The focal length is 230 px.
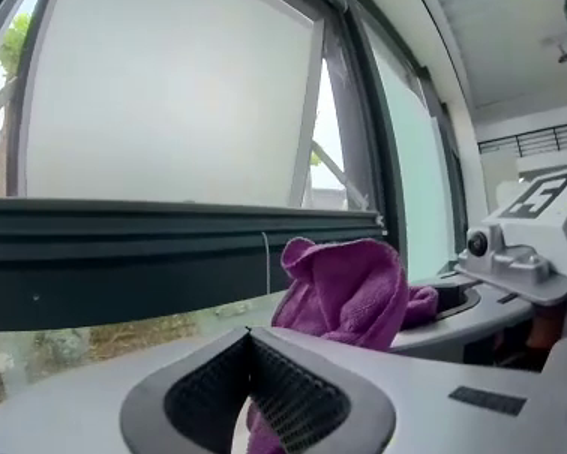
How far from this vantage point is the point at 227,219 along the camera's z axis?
0.277 metres

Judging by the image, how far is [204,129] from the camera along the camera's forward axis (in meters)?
0.428

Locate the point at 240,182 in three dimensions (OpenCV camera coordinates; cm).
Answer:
(-9.6, -10.3, 50.3)

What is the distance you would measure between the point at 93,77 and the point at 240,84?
319 mm

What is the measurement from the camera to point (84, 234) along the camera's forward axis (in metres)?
0.167

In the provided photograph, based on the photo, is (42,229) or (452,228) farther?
(452,228)

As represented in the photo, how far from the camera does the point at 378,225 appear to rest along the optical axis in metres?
0.562

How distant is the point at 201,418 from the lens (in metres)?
0.066

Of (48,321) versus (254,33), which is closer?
(48,321)

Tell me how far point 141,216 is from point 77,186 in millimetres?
200

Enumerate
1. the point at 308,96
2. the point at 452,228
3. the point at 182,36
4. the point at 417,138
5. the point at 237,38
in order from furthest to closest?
the point at 452,228, the point at 417,138, the point at 308,96, the point at 237,38, the point at 182,36

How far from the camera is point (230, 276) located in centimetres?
28.7

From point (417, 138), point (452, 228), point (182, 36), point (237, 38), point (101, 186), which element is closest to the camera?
point (101, 186)

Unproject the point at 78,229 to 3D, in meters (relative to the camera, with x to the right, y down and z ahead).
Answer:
(-0.193, 0.005, 0.163)

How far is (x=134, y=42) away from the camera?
0.974 feet

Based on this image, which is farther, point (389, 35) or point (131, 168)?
point (389, 35)

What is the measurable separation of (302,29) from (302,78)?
0.197m

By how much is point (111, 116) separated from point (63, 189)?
15.3 centimetres

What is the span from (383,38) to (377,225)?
1356 mm

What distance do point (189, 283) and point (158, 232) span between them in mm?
73

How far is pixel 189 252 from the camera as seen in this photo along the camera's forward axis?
246 millimetres

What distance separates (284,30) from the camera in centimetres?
54.8

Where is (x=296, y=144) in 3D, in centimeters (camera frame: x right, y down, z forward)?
(3.9, -23.0, 61.3)
